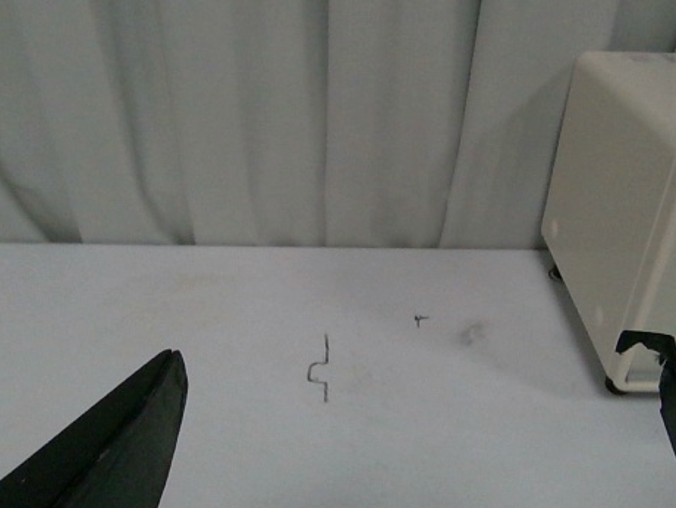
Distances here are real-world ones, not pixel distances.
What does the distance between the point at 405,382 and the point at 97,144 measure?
33.0 cm

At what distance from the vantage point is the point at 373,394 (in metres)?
0.431

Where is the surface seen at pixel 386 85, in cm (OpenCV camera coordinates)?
(4.0, -13.7, 47.1)

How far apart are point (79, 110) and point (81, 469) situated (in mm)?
480

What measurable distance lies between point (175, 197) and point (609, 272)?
15.02 inches

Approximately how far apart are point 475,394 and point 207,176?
0.296 meters

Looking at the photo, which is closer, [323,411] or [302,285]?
[323,411]

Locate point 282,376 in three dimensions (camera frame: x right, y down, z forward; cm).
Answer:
(-4.2, 9.2, 44.7)

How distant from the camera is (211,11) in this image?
43.9 cm

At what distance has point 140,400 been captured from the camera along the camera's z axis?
85 millimetres

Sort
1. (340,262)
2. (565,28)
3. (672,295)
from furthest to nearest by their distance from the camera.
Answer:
1. (340,262)
2. (565,28)
3. (672,295)

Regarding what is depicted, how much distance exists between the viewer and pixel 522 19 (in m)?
0.433

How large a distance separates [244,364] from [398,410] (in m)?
0.125

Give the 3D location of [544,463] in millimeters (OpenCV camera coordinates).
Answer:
(134, 135, 378)

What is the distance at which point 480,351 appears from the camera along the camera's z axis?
466 millimetres

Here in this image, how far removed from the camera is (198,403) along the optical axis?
1.400ft

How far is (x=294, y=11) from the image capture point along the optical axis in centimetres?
44.0

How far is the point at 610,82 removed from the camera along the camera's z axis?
15.61 inches

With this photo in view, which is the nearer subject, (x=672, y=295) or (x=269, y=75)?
(x=672, y=295)

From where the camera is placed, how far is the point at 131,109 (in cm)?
49.9

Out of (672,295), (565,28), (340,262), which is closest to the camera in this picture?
(672,295)

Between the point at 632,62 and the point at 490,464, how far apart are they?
0.311 m
